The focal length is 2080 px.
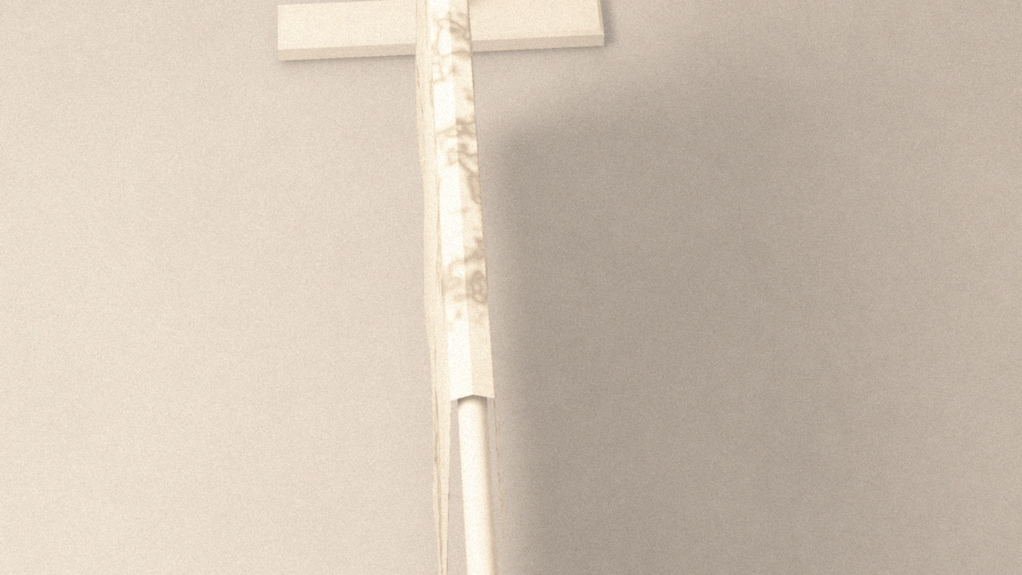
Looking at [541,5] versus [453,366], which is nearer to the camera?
[453,366]

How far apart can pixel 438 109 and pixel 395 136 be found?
12.86 inches

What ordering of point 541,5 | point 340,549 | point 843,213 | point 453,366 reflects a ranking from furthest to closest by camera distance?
point 541,5
point 843,213
point 340,549
point 453,366

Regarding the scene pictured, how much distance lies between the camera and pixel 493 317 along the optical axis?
932 mm

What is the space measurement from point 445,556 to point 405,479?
0.187 metres

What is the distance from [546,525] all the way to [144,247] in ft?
0.769

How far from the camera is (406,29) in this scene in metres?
1.022

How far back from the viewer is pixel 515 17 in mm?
1027

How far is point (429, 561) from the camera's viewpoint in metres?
0.858

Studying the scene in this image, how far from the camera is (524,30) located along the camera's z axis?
1021 mm

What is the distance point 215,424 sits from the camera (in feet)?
2.948

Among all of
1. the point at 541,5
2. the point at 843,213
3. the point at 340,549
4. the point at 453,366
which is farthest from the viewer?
the point at 541,5

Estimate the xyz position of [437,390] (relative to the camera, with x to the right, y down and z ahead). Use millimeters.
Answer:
(-25, 36, 723)

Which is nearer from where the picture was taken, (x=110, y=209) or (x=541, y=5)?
(x=110, y=209)

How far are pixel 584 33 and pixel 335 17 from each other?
12.3 centimetres

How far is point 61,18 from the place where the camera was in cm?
104.3

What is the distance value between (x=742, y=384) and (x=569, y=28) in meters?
0.216

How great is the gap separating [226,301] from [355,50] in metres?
0.157

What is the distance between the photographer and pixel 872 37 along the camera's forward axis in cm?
103.5

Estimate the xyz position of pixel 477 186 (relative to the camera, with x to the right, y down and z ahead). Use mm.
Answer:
(-11, -32, 653)

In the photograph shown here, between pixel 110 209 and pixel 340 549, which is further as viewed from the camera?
pixel 110 209

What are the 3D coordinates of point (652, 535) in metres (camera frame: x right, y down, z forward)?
(0.059, 0.103, 0.866)

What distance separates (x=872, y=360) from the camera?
36.15 inches
